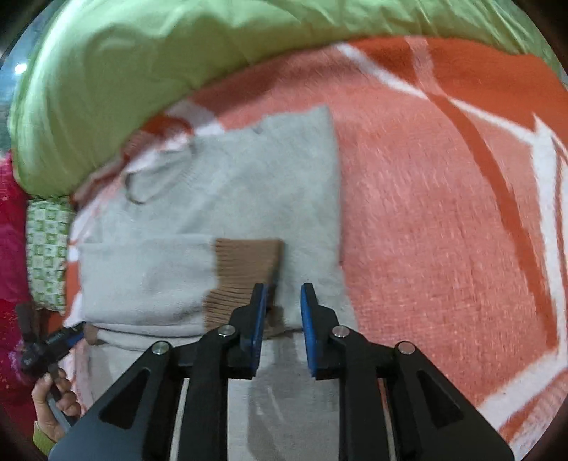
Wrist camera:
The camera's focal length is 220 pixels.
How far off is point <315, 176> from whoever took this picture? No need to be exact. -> About 166 mm.
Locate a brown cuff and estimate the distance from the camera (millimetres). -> <245, 273>, 163 mm
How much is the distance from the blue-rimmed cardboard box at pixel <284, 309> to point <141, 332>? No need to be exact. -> I'd need a view that shows the blue-rimmed cardboard box, and this one doesn't.
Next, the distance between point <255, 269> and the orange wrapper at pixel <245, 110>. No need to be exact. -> I don't see any orange wrapper in this image.
